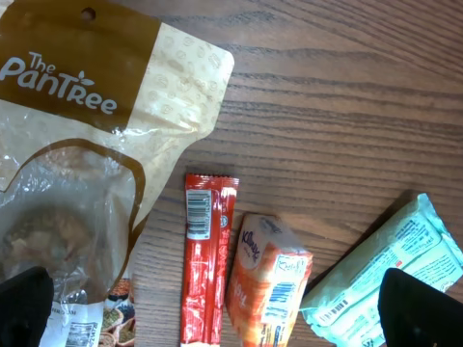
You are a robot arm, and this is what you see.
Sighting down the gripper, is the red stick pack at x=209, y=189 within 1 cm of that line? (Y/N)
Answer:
N
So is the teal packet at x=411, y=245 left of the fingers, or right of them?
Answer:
Right.
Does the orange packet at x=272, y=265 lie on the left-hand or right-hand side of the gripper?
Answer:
The answer is right.
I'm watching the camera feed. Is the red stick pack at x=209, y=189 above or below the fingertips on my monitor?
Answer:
The red stick pack at x=209, y=189 appears above the fingertips in the photo.
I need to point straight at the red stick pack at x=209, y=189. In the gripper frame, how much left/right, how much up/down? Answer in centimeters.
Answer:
Go 0.1 cm left and 2.3 cm down.
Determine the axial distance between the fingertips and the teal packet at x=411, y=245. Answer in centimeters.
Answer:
10.8 cm in the pointing direction.
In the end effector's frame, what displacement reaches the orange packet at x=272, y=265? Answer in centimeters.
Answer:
You'd move 3.4 cm right, 4.8 cm down and 6.1 cm forward.
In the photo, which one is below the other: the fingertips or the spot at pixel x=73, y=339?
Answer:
The spot at pixel x=73, y=339 appears below the fingertips in the photo.
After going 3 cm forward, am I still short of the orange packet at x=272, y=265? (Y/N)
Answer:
Y
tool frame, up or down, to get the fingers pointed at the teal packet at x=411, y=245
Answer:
In the gripper's own frame, the vertical direction toward the teal packet at x=411, y=245 is down.
